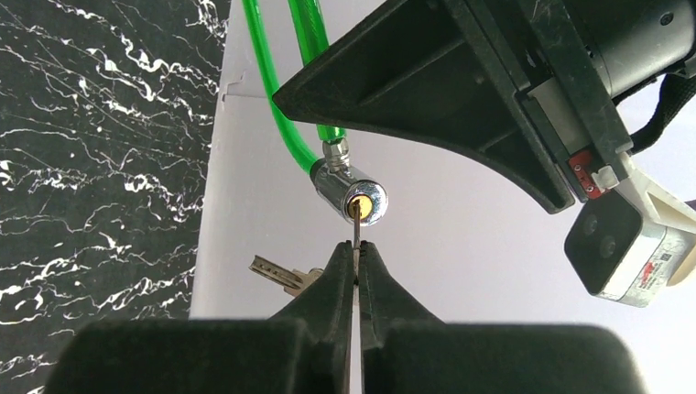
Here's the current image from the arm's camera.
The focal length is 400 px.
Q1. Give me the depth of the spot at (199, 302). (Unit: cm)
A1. The spot at (199, 302) sits about 75 cm away.

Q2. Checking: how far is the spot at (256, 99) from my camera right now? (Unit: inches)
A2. I'd estimate 30 in.

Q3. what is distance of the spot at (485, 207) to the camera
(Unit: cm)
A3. It's roughly 67 cm from the lens.

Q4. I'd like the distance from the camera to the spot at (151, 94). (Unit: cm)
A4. Roughly 57 cm from the viewpoint.

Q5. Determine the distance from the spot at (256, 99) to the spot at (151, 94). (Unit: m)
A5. approx 0.22 m

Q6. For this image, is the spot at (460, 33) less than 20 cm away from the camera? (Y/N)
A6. Y.

